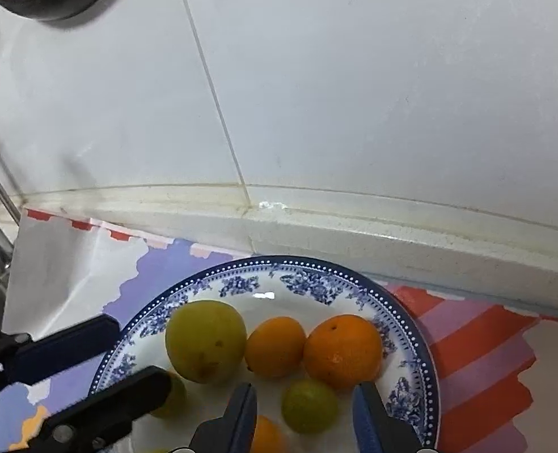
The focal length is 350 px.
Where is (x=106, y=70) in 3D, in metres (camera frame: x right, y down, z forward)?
(-0.137, -0.132, 0.237)

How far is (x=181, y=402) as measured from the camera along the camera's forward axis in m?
0.176

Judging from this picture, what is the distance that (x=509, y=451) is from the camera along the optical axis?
118mm

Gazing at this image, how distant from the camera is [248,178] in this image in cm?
25.0

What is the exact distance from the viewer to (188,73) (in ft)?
0.693

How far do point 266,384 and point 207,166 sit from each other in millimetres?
163

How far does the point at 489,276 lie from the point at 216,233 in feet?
0.669

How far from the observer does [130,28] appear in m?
0.202

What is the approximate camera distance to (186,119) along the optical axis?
0.239 meters

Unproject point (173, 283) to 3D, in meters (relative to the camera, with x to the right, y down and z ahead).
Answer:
(-0.087, 0.045, 0.276)

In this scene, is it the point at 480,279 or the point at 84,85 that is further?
the point at 84,85

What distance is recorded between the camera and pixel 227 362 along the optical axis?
0.575ft

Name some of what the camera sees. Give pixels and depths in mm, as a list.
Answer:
- yellow-green fruit (206,340): 174 mm
- blue-patterned plate (412,355): 168 mm
- small green fruit (309,406): 147 mm
- striped cloth (486,360): 162 mm
- larger orange (343,350): 160 mm

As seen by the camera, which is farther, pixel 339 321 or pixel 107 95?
pixel 107 95

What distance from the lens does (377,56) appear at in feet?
0.506

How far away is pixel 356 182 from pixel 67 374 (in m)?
0.265

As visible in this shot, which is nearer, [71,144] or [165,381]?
[165,381]

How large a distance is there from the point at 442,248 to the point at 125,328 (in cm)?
22.4
